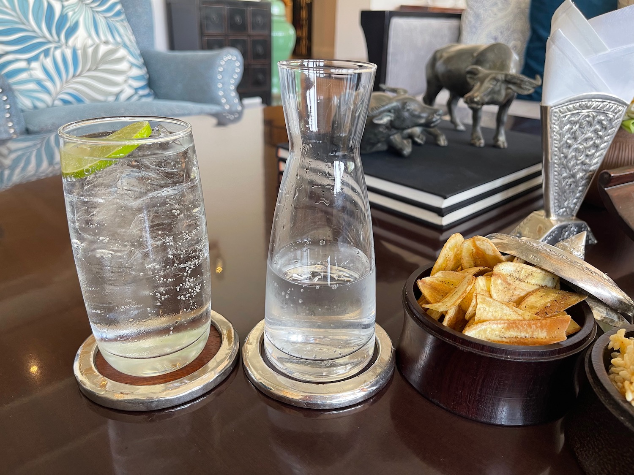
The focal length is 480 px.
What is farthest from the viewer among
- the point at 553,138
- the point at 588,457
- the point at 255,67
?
the point at 255,67

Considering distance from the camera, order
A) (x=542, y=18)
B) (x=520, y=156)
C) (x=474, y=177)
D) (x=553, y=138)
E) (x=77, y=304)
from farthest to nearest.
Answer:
(x=542, y=18) > (x=520, y=156) > (x=474, y=177) > (x=553, y=138) > (x=77, y=304)

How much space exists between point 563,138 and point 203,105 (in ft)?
5.75

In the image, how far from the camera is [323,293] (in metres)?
0.32

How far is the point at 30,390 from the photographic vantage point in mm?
337

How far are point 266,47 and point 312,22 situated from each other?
1.69 meters

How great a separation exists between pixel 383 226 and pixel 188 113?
152cm

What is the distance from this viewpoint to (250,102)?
2.82 m

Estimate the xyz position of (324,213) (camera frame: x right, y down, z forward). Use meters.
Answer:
(0.01, -0.02, 0.34)

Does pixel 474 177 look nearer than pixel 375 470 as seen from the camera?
No

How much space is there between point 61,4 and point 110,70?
0.91 feet

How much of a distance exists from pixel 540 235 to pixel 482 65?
2.09 ft

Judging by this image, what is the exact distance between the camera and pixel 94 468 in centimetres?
28

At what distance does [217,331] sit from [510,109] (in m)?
1.68

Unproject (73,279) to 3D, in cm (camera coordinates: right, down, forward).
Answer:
(-24, 4, 49)

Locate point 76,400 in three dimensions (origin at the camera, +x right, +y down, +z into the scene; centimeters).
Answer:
(-16, 11, 33)

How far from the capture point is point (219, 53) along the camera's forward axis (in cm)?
209

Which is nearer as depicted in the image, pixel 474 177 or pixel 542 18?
pixel 474 177

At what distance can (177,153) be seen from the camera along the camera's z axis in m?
0.30

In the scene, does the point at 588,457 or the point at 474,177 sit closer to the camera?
the point at 588,457

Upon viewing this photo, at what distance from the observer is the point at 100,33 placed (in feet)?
6.41

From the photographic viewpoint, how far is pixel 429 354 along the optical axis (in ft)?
1.05

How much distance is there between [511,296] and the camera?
34cm
